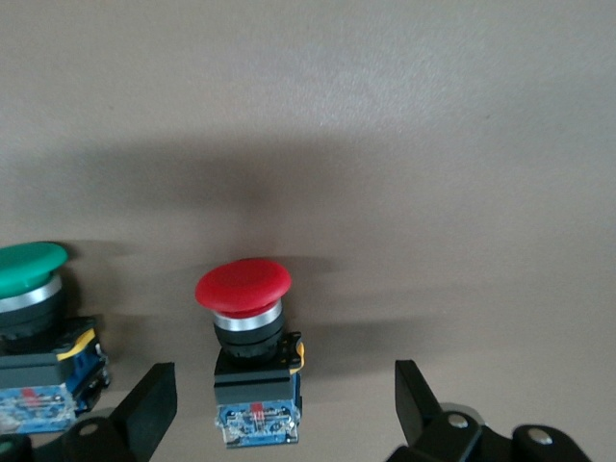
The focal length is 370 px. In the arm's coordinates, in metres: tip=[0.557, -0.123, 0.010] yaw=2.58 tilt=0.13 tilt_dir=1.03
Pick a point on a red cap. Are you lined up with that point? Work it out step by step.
Red cap: pixel (241, 289)
Where the gripper would land: (285, 368)
Gap right in the picture: about -0.016 m
Gap up in the picture: about 0.041 m
Picture right, in the arm's axes = (cos(yaw), sin(yaw)) = (cos(2.58), sin(2.58)) = (-0.846, 0.533)
Picture up, in the arm's axes = (-sin(yaw), cos(yaw)) = (-0.533, -0.846)
Move = gap right * picture right + gap up * picture up = -0.016 * (-0.846, 0.533) + 0.041 * (-0.533, -0.846) = (-0.008, -0.043) m
Target = tip + move = (0.557, -0.123) + (-0.008, -0.043) = (0.549, -0.166) m
Length of the move = sqrt((-0.008)^2 + (-0.043)^2) = 0.044 m
Lined up (within 0.02 m)? 0.044 >= 0.02, so no
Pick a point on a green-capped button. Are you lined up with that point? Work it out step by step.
Green-capped button: pixel (26, 264)
Where the gripper would land: (285, 368)
Gap right in the picture: about -0.103 m
Gap up in the picture: about 0.051 m
Picture right, in the arm's axes = (cos(yaw), sin(yaw)) = (cos(2.58), sin(2.58)) = (-0.846, 0.533)
Picture up, in the arm's axes = (-sin(yaw), cos(yaw)) = (-0.533, -0.846)
Move = gap right * picture right + gap up * picture up = -0.103 * (-0.846, 0.533) + 0.051 * (-0.533, -0.846) = (0.060, -0.098) m
Target = tip + move = (0.557, -0.123) + (0.060, -0.098) = (0.617, -0.221) m
Length of the move = sqrt(0.060^2 + (-0.098)^2) = 0.115 m
Lined up (within 0.02 m)? 0.115 >= 0.02, so no
